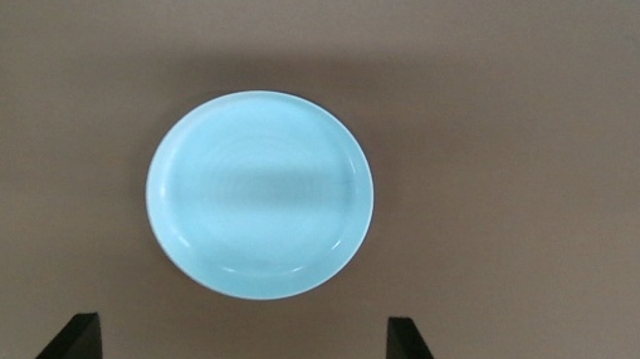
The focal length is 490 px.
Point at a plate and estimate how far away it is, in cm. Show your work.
Position in the image: (259, 182)
Endpoints: (146, 195), (372, 195)
Apparent span = 372 - 146 = 226 px
Real span ≈ 18.7 cm
Distance = focal length × real span / apparent span = 490 × 18.7 / 226 = 40.5 cm
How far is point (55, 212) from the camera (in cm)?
41.8
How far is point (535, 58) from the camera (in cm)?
37.8
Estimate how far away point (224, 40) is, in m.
0.374
